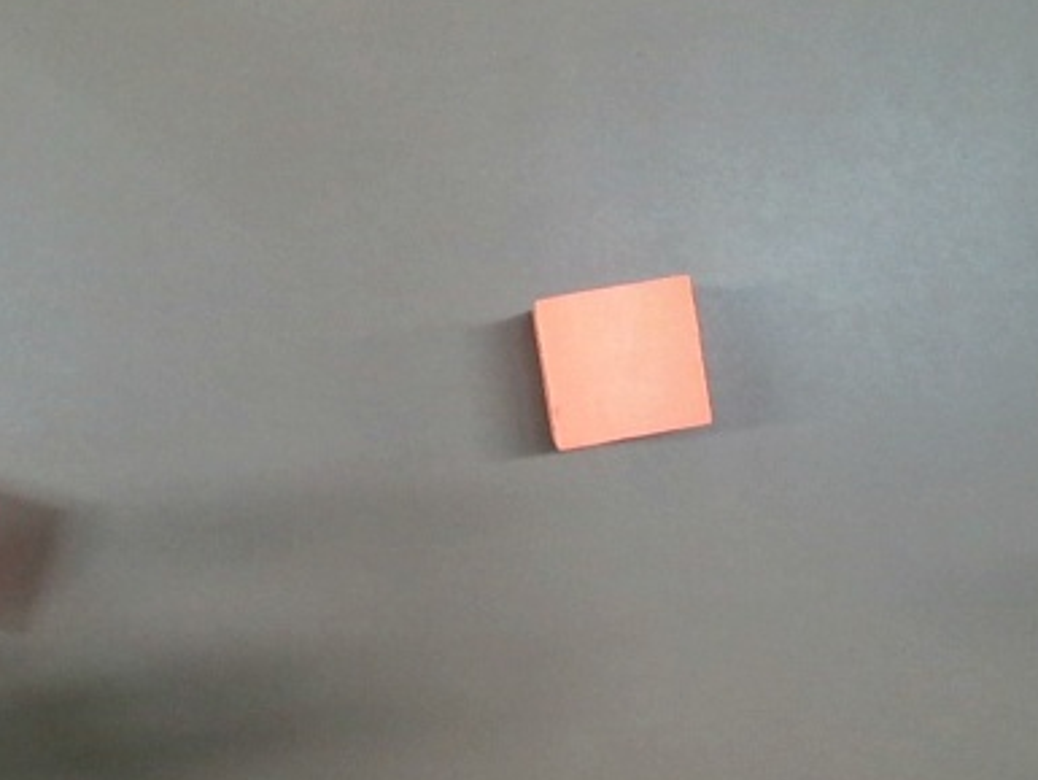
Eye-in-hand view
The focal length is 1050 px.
Operator: What's the depth of the orange block in this frame, in meters?
Robot: 0.407 metres
Operator: What's the actual width across the orange block, in meters?
Robot: 0.062 metres
